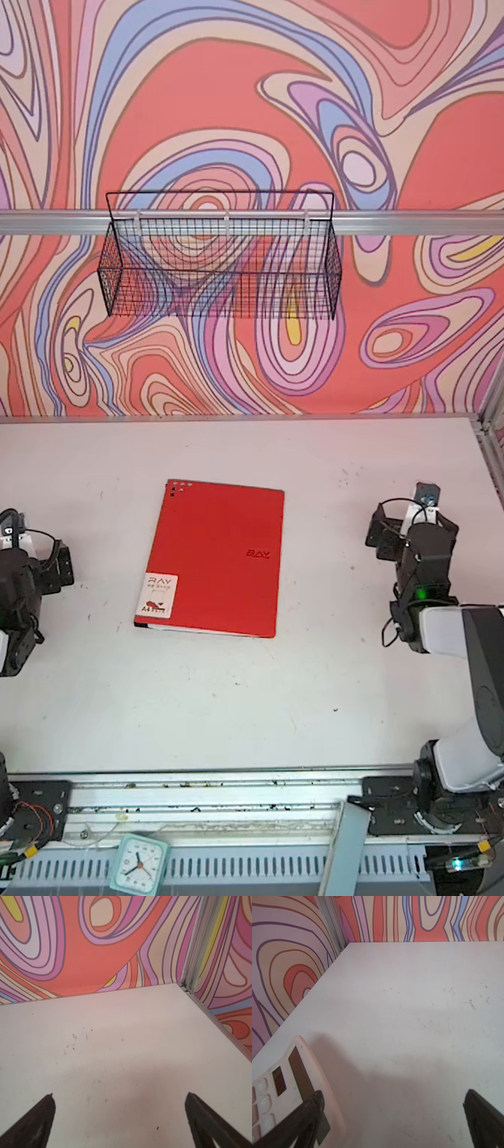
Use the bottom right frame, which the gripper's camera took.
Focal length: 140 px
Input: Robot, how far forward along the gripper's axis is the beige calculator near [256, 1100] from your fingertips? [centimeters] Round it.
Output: 4
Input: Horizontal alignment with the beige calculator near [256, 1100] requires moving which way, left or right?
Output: left
